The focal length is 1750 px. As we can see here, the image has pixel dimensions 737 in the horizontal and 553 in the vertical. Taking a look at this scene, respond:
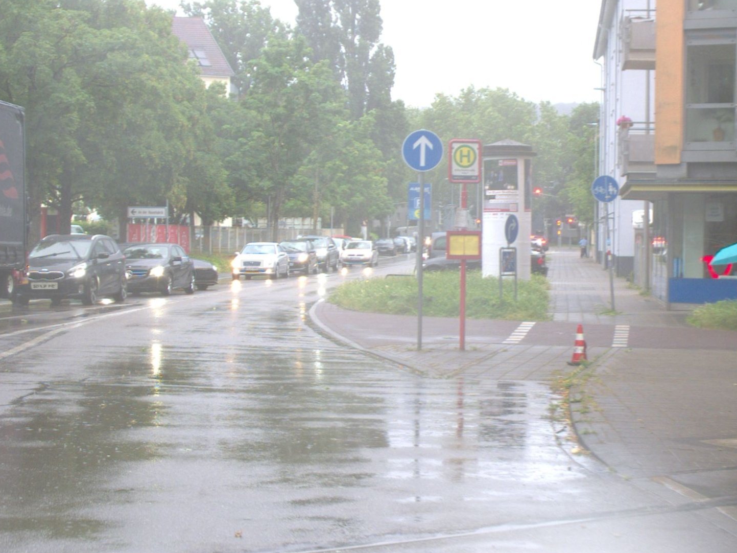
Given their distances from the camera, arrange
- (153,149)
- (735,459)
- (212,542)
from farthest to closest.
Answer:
(153,149) > (735,459) > (212,542)

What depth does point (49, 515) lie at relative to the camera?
998 cm

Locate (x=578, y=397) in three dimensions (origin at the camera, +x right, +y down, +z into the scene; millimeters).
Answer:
(2184, 1250, 18158)

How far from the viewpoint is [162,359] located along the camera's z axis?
2599 inches

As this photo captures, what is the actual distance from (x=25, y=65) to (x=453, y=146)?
2437 centimetres

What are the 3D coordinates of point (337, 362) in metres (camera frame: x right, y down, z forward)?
(-0.45, 1.22, 25.07)

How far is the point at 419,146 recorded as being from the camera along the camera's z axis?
25.0 m

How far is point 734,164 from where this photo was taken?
36.8 meters

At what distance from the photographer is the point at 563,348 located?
2648 centimetres

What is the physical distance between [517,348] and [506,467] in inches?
87.9

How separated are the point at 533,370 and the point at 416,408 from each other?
3320 millimetres

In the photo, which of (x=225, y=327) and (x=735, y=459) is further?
(x=225, y=327)

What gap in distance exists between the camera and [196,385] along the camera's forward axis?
66002 mm

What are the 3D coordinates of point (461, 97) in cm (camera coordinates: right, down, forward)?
(133, -252, 2488)

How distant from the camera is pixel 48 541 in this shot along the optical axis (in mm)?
8953

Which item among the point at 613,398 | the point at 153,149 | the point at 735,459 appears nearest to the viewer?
the point at 735,459

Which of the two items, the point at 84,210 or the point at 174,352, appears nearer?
the point at 174,352

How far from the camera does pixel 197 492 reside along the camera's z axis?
35.3 ft

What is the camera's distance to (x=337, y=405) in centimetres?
2488

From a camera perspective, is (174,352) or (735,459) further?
(174,352)

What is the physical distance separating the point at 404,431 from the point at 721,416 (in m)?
9.33

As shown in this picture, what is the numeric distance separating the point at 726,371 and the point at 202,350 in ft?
24.7

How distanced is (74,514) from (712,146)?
28861 mm
